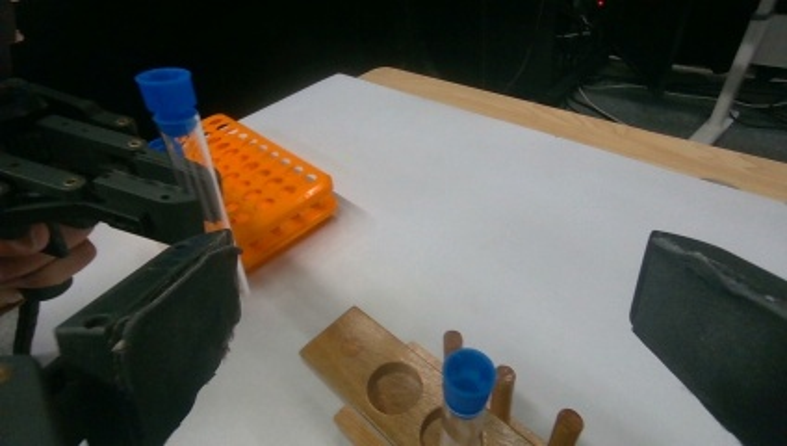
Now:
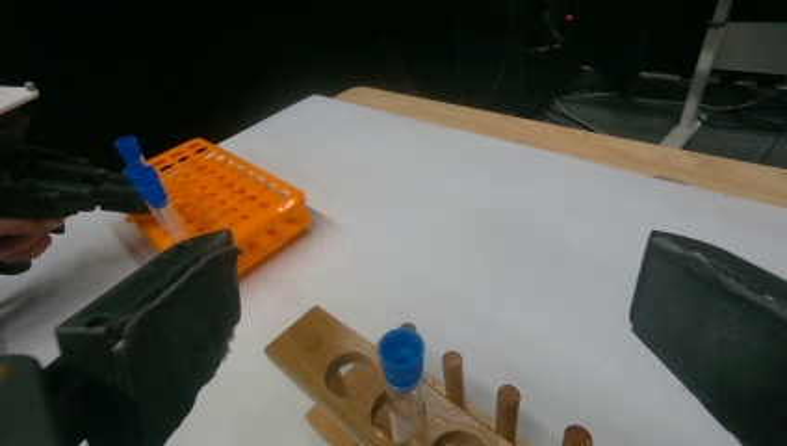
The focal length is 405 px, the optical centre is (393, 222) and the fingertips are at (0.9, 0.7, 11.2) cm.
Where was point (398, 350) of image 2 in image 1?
[465, 374]
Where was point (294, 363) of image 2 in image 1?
[333, 370]
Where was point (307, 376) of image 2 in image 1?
[347, 386]
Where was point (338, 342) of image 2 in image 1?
[380, 349]
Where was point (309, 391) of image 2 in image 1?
[350, 402]
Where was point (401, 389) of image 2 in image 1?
[462, 416]
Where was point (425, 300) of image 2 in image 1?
[456, 297]
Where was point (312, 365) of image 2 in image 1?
[353, 373]
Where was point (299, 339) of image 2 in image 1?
[337, 342]
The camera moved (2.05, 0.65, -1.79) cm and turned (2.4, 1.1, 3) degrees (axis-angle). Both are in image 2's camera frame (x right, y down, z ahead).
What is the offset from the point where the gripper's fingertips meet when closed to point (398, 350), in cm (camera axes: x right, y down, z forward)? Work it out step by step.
Same point in image 1: (465, 374)
Lens distortion: small
Corrected for the turn = (465, 374) rotated by (-2.4, -1.1, -3) degrees = (467, 389)
Shift in x = 467 - 398 = 69 px
Pixels from centre = 467 - 393 = 74 px
Depth = (focal length · move right - pixels from centre · move ahead) / shift = (405 · 2.05 - 74 · (-1.79)) / 69 = (830.25 - (-132.46)) / 69 = 962.71 / 69 = 14.0 cm
Right of the camera = (x - centre x) · depth / focal length = (398 - 393) · 14.0 / 405 = 0.2 cm
Down from the camera = (y - centre y) · depth / focal length = (350 - 222) · 14.0 / 405 = 4.4 cm
Offset = (right, down, depth) - fingertips = (0.2, 4.4, 14.0) - (0.9, 0.7, 11.2) = (-0.7, 3.7, 2.8) cm
Between the fingers? no
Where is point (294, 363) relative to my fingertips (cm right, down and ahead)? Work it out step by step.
Same point in image 1: (333, 370)
Lens distortion: small
Corrected for the turn = (333, 370) rotated by (-2.4, -1.1, -3) degrees = (332, 393)
Shift in x = 332 - 294 = 38 px
Pixels from centre = 332 - 393 = -61 px
Depth = (focal length · move right - pixels from centre · move ahead) / shift = (405 · 2.05 - (-61) · (-1.79)) / 38 = (830.25 - 109.19) / 38 = 721.06 / 38 = 19.0 cm
Right of the camera = (x - centre x) · depth / focal length = (294 - 393) · 19.0 / 405 = -4.6 cm
Down from the camera = (y - centre y) · depth / focal length = (363 - 222) · 19.0 / 405 = 6.6 cm
Offset = (right, down, depth) - fingertips = (-4.6, 6.6, 19.0) - (0.9, 0.7, 11.2) = (-5.5, 5.9, 7.8) cm
Between the fingers? no
